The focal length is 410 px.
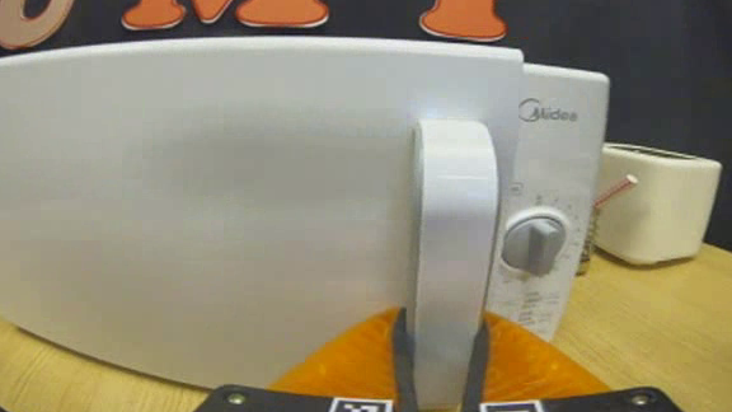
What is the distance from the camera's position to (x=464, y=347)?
115mm

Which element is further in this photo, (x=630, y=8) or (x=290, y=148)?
(x=630, y=8)

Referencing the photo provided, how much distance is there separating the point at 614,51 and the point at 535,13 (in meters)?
0.130

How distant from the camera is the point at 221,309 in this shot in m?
0.143

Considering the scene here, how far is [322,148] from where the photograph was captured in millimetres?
114

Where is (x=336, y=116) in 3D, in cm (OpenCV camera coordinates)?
(-0.9, -2.8, 11.0)

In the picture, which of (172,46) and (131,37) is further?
(131,37)

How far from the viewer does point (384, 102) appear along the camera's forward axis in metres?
0.108

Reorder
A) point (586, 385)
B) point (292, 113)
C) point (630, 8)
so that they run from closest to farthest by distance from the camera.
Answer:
point (586, 385) → point (292, 113) → point (630, 8)

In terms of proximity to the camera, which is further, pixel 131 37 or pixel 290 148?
pixel 131 37

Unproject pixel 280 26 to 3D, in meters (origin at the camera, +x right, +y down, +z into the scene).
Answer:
(-0.138, -0.298, 0.544)

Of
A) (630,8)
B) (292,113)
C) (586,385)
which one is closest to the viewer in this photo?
(586,385)

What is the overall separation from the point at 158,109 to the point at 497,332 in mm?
128

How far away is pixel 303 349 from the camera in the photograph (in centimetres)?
14.8

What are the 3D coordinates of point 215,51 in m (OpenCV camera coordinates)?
(-0.045, -0.048, 0.104)

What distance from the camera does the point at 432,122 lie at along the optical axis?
0.351 ft

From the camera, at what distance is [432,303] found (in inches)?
4.27

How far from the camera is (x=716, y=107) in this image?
431 millimetres

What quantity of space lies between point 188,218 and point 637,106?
575 mm

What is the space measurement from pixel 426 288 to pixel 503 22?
0.508 meters

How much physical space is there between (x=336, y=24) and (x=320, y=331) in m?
0.514

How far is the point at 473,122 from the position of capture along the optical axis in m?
0.107

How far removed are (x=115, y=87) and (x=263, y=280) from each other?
0.088m
